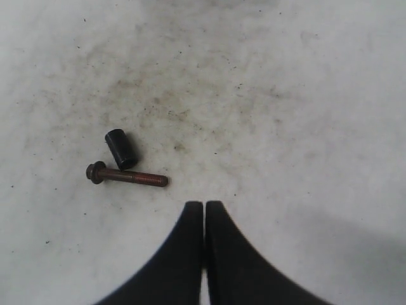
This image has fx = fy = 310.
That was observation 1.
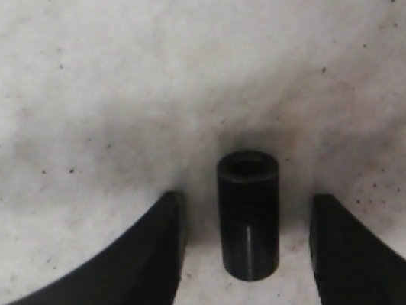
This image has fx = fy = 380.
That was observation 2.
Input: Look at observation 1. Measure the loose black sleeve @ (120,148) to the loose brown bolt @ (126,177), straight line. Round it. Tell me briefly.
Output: Close to 1 inch.
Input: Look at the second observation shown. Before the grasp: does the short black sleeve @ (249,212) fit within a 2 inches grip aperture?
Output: yes
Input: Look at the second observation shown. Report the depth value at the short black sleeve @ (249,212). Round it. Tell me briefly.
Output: Around 4 inches.
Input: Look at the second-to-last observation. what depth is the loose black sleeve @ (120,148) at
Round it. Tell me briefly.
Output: Estimated at 11 inches.
